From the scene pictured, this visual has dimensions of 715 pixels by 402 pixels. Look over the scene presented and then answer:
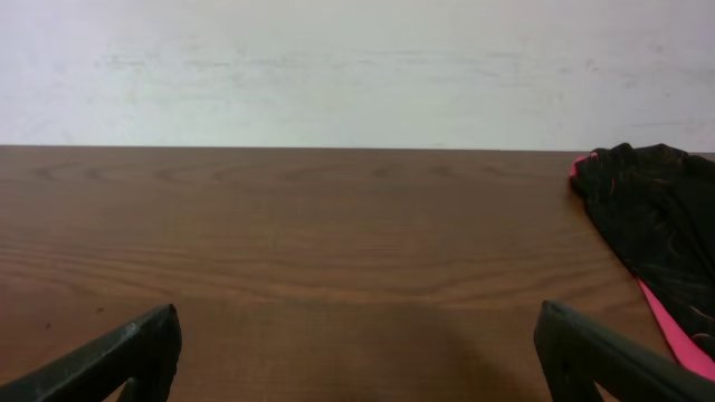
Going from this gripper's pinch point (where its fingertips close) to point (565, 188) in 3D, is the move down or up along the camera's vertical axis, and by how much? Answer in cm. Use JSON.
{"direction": "up", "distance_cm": 5.0}

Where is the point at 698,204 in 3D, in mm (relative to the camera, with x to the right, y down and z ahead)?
(354, 6, 369)

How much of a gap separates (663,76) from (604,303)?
415 millimetres

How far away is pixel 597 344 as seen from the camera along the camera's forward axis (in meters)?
0.072

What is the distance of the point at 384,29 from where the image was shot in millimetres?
519

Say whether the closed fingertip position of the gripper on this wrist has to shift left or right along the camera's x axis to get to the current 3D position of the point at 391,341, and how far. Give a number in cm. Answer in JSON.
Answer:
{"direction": "right", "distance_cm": 3.0}

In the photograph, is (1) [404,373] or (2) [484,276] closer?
(1) [404,373]

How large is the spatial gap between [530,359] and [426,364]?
0.259ft

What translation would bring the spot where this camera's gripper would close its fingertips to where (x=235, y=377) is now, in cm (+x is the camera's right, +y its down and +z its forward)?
(-8.6, 9.5, 16.6)

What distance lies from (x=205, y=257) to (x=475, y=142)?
443 millimetres

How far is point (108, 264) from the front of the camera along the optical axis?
36.7 centimetres

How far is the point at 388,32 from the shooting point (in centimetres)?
52.1

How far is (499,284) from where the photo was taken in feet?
1.111

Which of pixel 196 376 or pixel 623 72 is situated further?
pixel 623 72

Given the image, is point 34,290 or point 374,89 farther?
point 374,89

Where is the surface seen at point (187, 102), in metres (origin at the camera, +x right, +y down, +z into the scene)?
(-0.272, -0.158, 0.588)

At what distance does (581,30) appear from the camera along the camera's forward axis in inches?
19.89

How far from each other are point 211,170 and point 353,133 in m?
0.230

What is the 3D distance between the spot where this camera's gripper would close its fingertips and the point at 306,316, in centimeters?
22.7

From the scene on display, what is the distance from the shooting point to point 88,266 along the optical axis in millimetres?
364

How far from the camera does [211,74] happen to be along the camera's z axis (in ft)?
1.844

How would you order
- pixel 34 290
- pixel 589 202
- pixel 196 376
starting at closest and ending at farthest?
pixel 196 376
pixel 34 290
pixel 589 202

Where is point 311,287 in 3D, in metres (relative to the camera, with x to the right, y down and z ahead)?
(-0.040, 0.082, 0.338)

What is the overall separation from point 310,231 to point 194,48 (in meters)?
0.352

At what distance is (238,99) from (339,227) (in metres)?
0.302

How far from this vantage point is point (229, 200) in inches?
18.63

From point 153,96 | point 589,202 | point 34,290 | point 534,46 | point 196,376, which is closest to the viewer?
point 196,376
